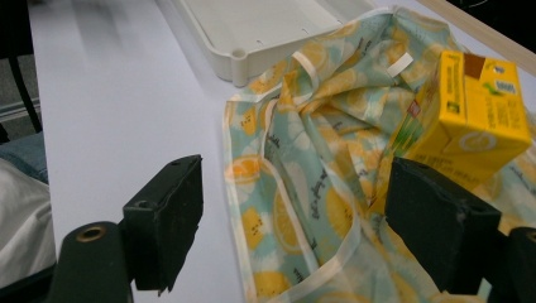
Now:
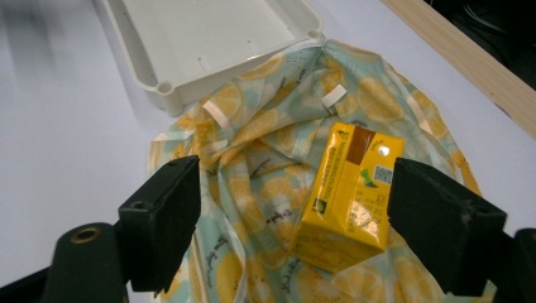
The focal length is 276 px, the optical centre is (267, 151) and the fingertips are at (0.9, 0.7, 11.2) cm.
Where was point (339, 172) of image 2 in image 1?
[461, 84]
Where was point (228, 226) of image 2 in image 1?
[324, 165]
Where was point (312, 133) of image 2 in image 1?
[383, 96]
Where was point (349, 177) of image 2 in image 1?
[473, 87]
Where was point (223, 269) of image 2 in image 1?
[332, 197]
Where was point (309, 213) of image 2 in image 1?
[444, 113]
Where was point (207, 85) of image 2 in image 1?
[273, 56]
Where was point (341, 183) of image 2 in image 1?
[468, 92]
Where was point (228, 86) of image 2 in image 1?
[311, 42]
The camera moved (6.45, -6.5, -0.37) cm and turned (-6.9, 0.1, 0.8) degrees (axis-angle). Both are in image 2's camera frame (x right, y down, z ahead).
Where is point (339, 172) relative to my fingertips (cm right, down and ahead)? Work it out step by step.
Match in image 1: (461, 84)
Lens distortion: small
Corrected for the turn = (461, 84) rotated by (6.9, -0.1, -0.8) degrees = (466, 45)
Parallax in x = 466 - 339 = 127 px
Pixels from centre = 466 - 267 = 199 px
Depth = (focal length · move right - pixels from centre · move ahead) / parallax = (276 · 6.45 - 199 · (-0.37)) / 127 = (1780.2 - (-73.63)) / 127 = 1853.83 / 127 = 14.6 cm
Right of the camera = (x - centre x) · depth / focal length = (339 - 267) · 14.6 / 276 = 3.8 cm
Down from the camera = (y - centre y) · depth / focal length = (172 - 151) · 14.6 / 276 = 1.1 cm
From the fingertips = (right, down, depth) - fingertips = (3.8, 1.1, 14.6) - (0.9, 0.7, 11.2) = (2.9, 0.4, 3.4) cm
Between the fingers? no
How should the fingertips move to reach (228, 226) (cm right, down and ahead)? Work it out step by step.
Match in image 1: (324, 165)
Lens distortion: small
Corrected for the turn = (324, 165) rotated by (6.9, -0.1, -0.8) degrees = (324, 131)
Parallax in x = 324 - 228 = 96 px
Pixels from centre = 324 - 267 = 57 px
Depth = (focal length · move right - pixels from centre · move ahead) / parallax = (276 · 6.45 - 57 · (-0.37)) / 96 = (1780.2 - (-21.09)) / 96 = 1801.29 / 96 = 18.8 cm
Right of the camera = (x - centre x) · depth / focal length = (228 - 267) · 18.8 / 276 = -2.7 cm
Down from the camera = (y - centre y) · depth / focal length = (226 - 151) · 18.8 / 276 = 5.1 cm
From the fingertips = (right, down, depth) - fingertips = (-2.7, 5.1, 18.8) - (0.9, 0.7, 11.2) = (-3.6, 4.4, 7.6) cm
Between the fingers? no
